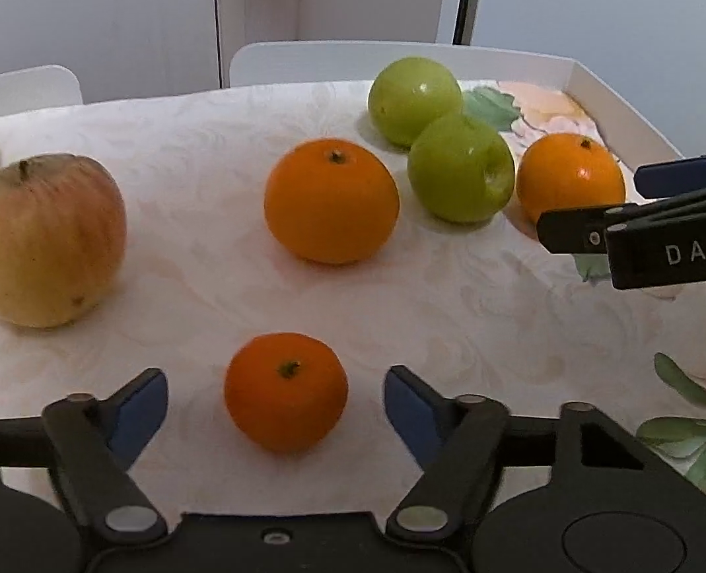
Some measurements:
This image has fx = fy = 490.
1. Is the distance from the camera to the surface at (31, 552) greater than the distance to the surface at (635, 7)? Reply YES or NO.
NO
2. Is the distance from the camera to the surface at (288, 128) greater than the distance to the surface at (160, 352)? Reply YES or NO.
YES
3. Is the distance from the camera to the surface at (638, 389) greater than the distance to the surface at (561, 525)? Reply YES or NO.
YES
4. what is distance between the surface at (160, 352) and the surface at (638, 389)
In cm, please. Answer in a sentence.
I get 20.1 cm.
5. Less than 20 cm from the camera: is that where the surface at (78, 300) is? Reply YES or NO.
YES
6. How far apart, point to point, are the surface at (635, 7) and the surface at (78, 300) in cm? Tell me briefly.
Somewhere around 55.4 cm.
